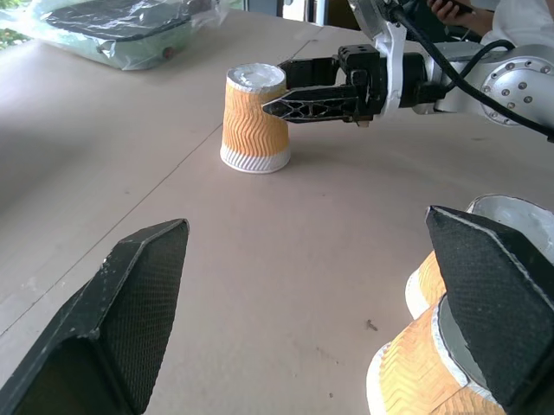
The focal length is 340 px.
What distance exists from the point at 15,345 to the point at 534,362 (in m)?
0.26

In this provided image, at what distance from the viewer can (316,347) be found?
0.21m

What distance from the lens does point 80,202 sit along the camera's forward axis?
0.29m

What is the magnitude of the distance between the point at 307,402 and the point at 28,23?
0.54 meters

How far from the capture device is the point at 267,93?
0.27 metres

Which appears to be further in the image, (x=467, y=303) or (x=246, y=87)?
(x=246, y=87)

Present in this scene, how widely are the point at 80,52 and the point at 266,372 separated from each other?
1.441 feet

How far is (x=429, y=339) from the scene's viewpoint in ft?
0.46

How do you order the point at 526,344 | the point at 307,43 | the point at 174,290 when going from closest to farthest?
the point at 526,344 → the point at 174,290 → the point at 307,43

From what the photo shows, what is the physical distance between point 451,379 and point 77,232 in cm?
27.1

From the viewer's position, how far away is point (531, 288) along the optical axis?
61 millimetres

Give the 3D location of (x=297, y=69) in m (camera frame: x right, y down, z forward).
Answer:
(0.017, -0.123, 0.304)

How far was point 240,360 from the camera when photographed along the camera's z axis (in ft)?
0.67

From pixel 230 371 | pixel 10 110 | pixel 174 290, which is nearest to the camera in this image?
pixel 174 290

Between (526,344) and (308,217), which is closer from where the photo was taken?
(526,344)

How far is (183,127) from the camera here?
1.246ft

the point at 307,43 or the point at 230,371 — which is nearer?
the point at 230,371

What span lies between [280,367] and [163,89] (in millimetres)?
381

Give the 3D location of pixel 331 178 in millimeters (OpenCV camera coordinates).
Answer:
(51, -28, 326)

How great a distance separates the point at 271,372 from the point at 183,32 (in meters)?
0.46

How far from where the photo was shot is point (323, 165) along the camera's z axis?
1.112 feet

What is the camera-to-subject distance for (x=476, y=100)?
0.26m

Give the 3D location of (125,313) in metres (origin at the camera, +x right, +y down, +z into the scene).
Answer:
(-0.028, 0.020, 0.063)
